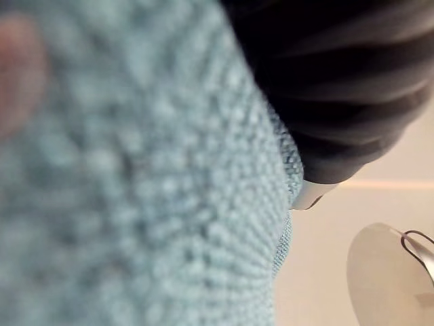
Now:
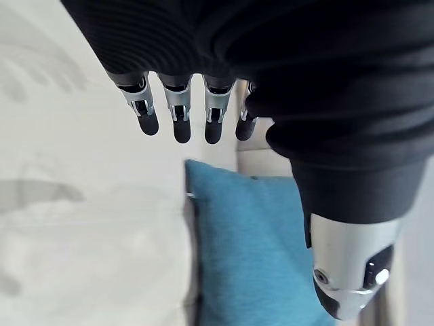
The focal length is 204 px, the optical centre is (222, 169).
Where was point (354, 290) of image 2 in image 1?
moved
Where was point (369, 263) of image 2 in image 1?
moved
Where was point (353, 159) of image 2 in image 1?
on the gripper
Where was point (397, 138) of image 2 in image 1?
moved
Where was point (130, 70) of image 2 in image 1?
moved
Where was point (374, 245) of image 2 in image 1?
moved
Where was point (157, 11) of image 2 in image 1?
moved
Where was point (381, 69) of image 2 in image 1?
on the gripper
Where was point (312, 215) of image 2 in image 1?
on the gripper
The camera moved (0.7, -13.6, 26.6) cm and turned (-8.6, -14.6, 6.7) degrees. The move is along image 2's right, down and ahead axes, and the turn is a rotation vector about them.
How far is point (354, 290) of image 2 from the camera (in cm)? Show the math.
Same point in image 1: it moved, so can't triangulate
Depth ≈ 8.0 cm
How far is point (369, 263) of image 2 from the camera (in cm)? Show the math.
Same point in image 1: it moved, so can't triangulate
Depth ≈ 7.0 cm
